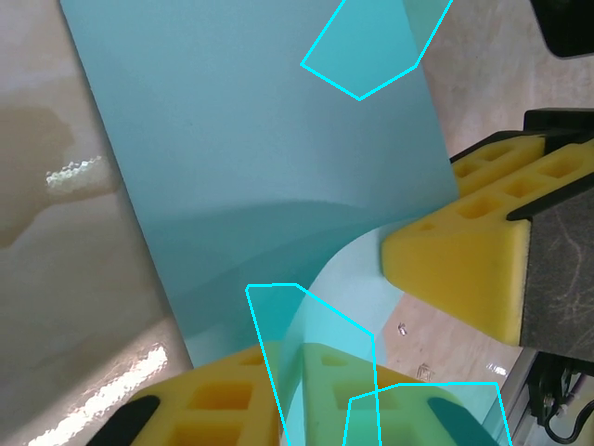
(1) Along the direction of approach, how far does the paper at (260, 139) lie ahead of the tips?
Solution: approximately 1.4 in
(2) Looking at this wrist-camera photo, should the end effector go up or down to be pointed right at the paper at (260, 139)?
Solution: up
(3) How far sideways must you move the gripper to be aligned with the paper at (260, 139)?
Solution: left: 0.4 in
